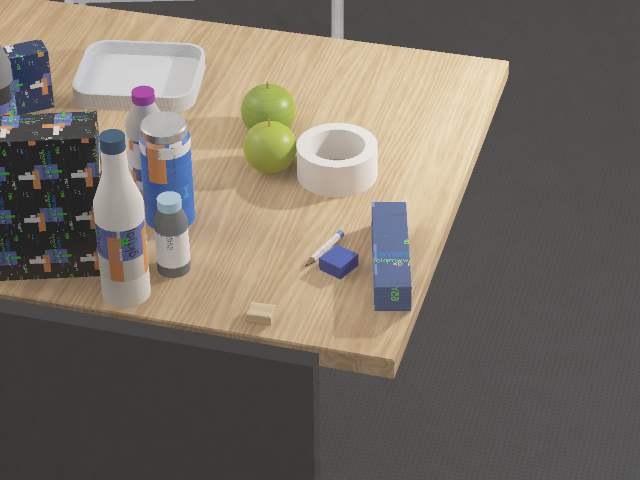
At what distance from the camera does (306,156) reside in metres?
2.36

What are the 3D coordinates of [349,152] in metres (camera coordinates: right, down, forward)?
(0.040, -0.120, 2.431)

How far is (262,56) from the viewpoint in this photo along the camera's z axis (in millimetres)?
2668

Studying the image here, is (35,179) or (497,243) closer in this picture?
(35,179)

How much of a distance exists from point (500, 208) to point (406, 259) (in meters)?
1.54

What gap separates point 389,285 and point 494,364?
1.19 meters

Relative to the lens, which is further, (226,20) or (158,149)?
(226,20)

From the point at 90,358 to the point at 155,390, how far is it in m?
0.07

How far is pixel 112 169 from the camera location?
81.79 inches

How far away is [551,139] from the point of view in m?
3.91

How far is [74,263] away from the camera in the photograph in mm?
2217

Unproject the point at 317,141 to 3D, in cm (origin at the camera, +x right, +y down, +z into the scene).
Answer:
(-0.3, -13.4, 241.2)

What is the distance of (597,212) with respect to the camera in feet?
12.10

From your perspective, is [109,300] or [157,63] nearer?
[109,300]

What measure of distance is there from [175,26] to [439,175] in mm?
567

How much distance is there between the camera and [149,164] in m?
2.24

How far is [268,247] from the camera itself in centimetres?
227.8
